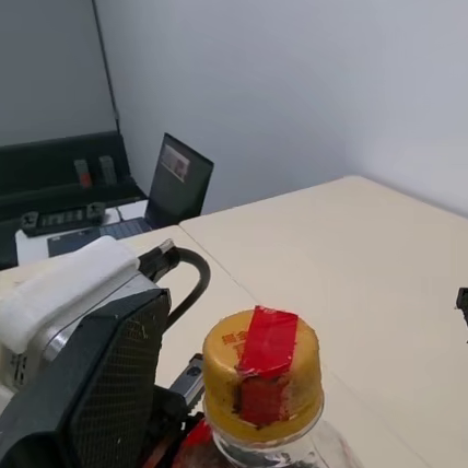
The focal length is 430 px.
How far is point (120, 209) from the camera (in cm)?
108.7
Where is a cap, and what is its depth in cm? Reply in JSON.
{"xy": [261, 372], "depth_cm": 9.0}
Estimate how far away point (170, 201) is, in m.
0.961
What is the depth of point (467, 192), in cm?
67.5
